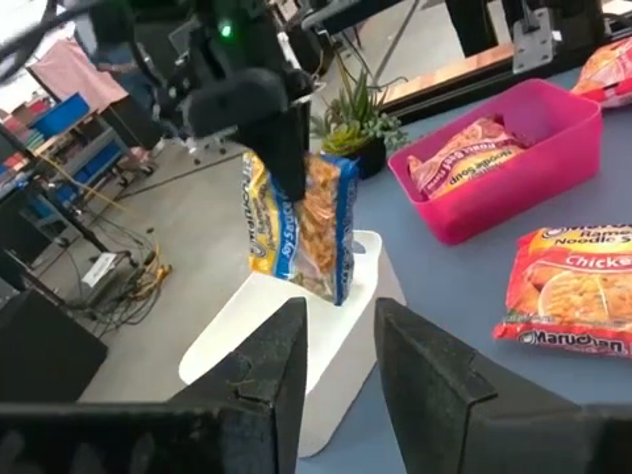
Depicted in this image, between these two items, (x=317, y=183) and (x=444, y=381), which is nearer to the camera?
(x=444, y=381)

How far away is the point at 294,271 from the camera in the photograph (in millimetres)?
376

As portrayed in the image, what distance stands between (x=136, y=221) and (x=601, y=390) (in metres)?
4.146

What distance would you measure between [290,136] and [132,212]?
4.344 metres

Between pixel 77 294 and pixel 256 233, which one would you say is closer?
pixel 256 233

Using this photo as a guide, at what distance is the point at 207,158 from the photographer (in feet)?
14.091

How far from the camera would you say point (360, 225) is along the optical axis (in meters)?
0.557

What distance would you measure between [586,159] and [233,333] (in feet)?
1.226

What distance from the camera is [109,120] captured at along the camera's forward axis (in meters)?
4.746

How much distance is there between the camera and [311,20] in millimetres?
1102

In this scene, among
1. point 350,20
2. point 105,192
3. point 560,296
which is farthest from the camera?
point 105,192

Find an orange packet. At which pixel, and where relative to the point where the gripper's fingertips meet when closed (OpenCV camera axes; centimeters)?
[615, 290], offset (18.6, 1.4, 16.8)

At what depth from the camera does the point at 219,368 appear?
0.222 ft

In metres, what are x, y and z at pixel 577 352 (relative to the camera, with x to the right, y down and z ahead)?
(0.182, 0.080, 0.300)

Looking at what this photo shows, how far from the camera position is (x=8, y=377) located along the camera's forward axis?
6.405ft

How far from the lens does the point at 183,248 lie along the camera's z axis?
2.985 metres

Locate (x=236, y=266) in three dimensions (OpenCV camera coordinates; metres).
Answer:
(-0.456, 0.168, 2.415)

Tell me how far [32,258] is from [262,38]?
14.438 ft
